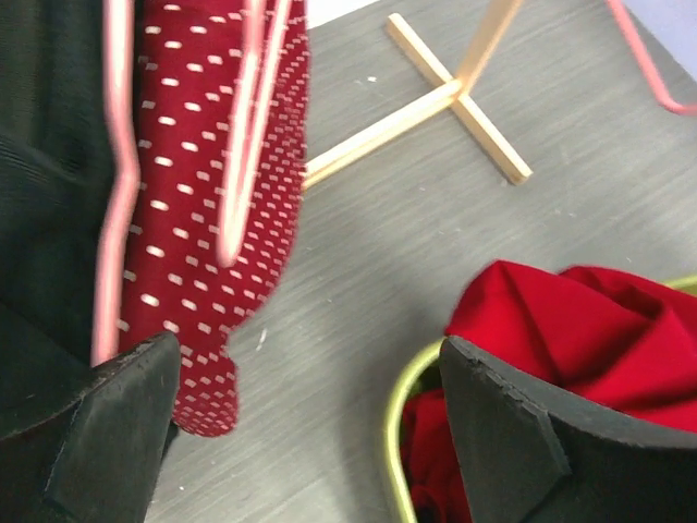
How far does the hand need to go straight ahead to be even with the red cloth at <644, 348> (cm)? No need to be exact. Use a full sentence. The remaining forward travel before the fingers are even with the red cloth at <644, 348> is 6 cm.
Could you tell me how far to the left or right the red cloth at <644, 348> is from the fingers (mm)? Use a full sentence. Compared with the fingertips, the red cloth at <644, 348> sits off to the side by 201 mm to the right.
